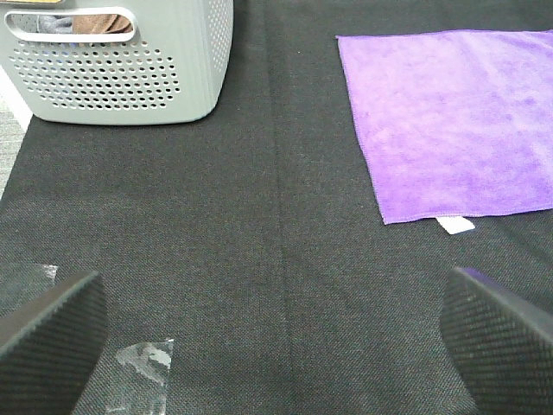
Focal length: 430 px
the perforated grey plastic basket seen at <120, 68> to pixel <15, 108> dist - 6.9 inches
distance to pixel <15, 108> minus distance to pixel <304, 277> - 5.3 inches
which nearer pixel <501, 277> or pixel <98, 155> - pixel <501, 277>
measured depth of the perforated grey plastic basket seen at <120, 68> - 17.9 inches
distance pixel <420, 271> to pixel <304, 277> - 4.3 inches
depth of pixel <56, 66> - 17.8 inches
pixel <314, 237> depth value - 16.7 inches
